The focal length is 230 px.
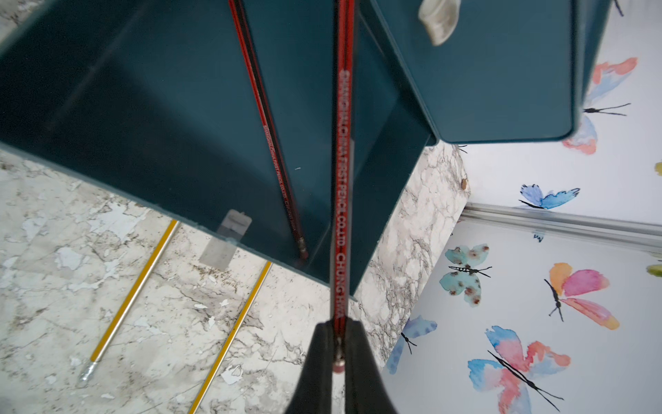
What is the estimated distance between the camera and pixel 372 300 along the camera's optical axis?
15.76 inches

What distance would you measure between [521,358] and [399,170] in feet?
1.451

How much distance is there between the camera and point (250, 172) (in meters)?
0.165

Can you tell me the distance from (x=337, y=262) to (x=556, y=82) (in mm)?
128

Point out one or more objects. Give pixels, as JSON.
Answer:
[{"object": "red pencil", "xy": [343, 172]}]

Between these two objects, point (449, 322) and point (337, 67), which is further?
point (449, 322)

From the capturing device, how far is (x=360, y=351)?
76 mm

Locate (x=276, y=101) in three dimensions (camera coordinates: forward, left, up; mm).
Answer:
(166, 40, 69)

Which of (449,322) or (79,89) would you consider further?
(449,322)

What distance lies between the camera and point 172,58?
0.128 m

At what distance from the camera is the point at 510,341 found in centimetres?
42.6

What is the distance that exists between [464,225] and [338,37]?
675mm

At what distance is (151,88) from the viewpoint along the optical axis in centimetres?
12.5

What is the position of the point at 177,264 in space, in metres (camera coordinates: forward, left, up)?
(0.210, 0.141, -0.050)

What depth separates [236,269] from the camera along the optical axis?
24.4 cm

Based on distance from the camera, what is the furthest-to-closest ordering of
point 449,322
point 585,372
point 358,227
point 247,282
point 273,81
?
point 449,322, point 585,372, point 247,282, point 358,227, point 273,81

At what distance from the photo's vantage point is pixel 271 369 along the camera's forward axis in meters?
0.289

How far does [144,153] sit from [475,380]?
56.2cm
